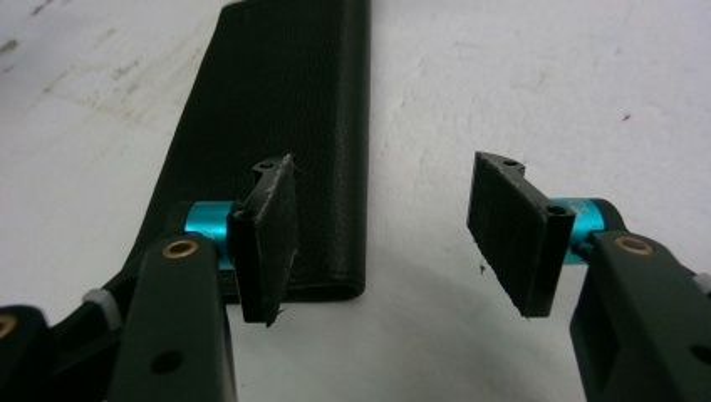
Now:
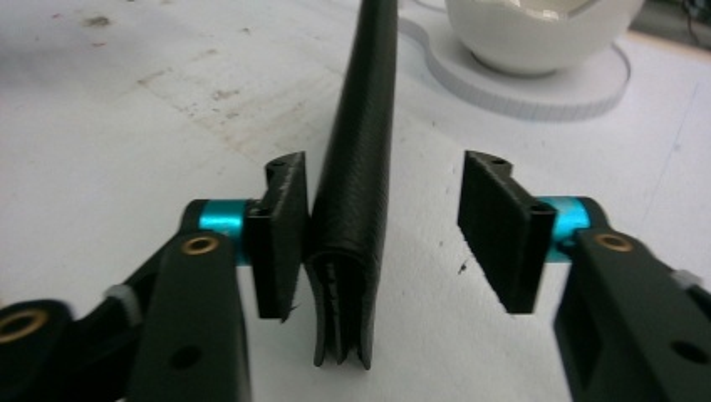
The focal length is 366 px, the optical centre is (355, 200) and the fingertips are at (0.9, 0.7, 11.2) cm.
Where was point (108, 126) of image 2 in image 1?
[18, 145]
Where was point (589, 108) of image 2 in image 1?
out of view
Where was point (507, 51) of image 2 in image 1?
out of view
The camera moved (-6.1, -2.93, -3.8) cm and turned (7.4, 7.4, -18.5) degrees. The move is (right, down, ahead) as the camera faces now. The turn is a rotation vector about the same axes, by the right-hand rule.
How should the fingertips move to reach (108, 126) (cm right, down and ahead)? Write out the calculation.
In image 1: (18, 145)
Lens distortion: small
Without the rotation = (18, 145) rotated by (-7.4, -7.4, 18.5) degrees = (-34, 65)
Parallax in x = -34 - 108 = -142 px
Pixels from centre = -34 - 355 = -389 px
Depth = (focal length · move right - pixels from centre · move ahead) / parallax = (366 · (-6.1) - (-389) · (-3.8)) / (-142) = (-2232.6 - 1478.2) / (-142) = -3710.8 / (-142) = 26.1 cm
Right of the camera ≈ -17.8 cm
Down from the camera ≈ -5.3 cm
From the fingertips = (right, down, depth) - fingertips = (-17.8, -5.3, 26.1) - (0.9, 0.7, 11.2) = (-18.7, -6.0, 14.9) cm
Between the fingers? no
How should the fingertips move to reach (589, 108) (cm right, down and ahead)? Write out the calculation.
In image 1: out of view, so can't triangulate
Depth ≈ 26.6 cm
Right of the camera ≈ 17.2 cm
Down from the camera ≈ -6.8 cm
From the fingertips = (right, down, depth) - fingertips = (17.2, -6.8, 26.6) - (0.9, 0.7, 11.2) = (16.3, -7.5, 15.4) cm
Between the fingers? no
